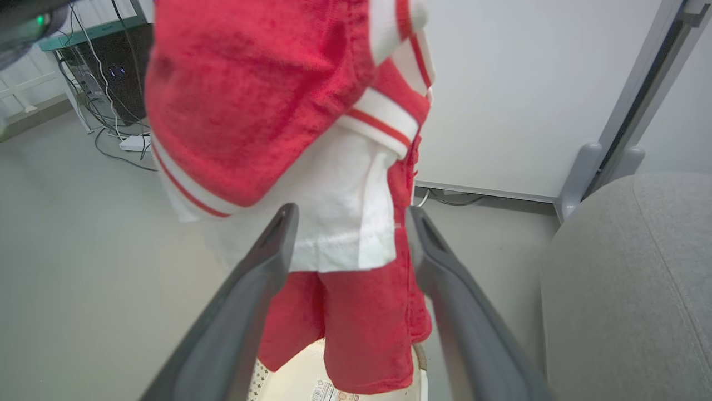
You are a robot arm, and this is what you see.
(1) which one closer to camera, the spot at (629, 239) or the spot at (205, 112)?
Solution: The spot at (205, 112)
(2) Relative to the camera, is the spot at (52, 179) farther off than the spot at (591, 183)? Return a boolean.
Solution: True
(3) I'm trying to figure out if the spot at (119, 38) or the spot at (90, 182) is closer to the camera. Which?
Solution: The spot at (90, 182)
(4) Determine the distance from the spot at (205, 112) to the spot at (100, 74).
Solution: 1935 mm
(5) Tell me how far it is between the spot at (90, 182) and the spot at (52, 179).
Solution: 286 mm
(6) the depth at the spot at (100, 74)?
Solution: 1365 mm
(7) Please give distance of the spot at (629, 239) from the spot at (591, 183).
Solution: 418 mm
